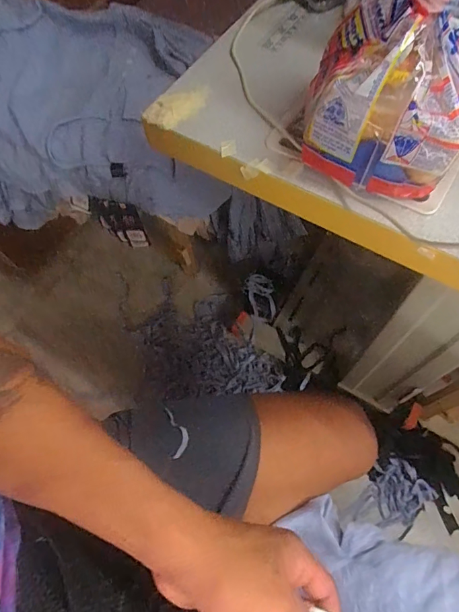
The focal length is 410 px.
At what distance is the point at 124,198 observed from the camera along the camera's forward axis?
687 mm

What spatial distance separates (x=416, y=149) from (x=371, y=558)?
41.9 centimetres

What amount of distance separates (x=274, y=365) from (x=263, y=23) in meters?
0.728

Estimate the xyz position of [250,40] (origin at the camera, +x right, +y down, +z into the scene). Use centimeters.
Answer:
(2.1, -26.6, 39.5)

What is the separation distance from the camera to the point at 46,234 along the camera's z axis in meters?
1.039

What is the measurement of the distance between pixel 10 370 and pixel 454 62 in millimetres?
353

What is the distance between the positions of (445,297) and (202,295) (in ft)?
2.276

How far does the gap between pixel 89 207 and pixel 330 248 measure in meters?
0.585

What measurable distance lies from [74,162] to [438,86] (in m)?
0.548

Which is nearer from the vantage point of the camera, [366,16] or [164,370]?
[366,16]

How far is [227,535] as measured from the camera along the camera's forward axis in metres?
0.278

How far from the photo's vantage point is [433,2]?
9.51 inches

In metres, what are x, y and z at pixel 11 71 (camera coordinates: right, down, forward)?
(-0.294, -0.318, 0.546)

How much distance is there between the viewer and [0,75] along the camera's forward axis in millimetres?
540

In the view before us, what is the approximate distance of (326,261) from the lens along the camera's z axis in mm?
1029

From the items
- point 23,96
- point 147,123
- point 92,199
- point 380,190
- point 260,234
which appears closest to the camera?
point 380,190

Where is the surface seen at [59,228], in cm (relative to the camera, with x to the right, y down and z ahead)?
(-42.2, -19.4, 102.5)

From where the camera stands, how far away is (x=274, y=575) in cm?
27.1

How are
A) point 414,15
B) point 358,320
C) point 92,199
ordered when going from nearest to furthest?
point 414,15, point 92,199, point 358,320

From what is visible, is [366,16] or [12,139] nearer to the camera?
[366,16]

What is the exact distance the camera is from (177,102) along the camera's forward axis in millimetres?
357

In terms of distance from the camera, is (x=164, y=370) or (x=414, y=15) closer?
(x=414, y=15)

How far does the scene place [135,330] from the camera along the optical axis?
3.477 feet
